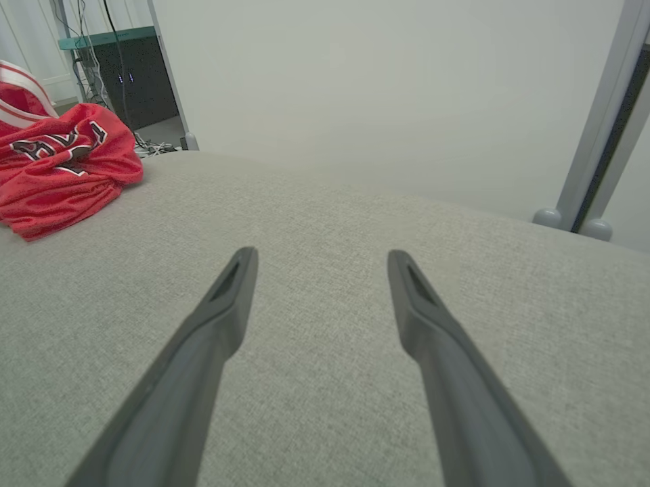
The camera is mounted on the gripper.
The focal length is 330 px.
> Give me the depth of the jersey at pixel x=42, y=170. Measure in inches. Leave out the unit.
12.9
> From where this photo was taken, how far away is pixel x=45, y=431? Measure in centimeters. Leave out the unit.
17.0
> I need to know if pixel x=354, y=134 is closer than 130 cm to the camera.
yes
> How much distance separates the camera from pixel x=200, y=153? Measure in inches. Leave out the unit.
22.2
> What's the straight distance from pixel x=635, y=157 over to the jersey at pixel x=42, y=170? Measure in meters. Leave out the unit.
0.732
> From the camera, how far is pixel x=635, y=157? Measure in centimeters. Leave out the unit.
44.2
